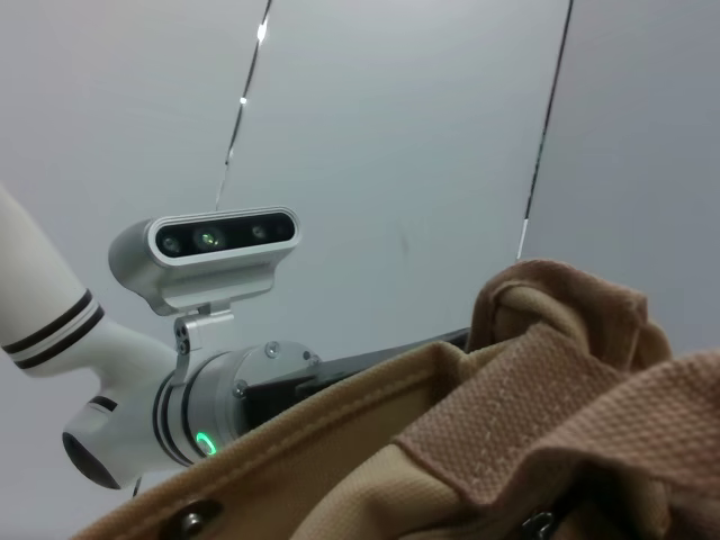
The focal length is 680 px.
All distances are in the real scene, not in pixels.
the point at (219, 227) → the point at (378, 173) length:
56cm
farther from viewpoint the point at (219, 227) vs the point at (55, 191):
The point at (55, 191)
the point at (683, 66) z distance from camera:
79cm
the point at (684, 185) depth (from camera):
74cm
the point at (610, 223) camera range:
82cm
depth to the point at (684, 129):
76cm
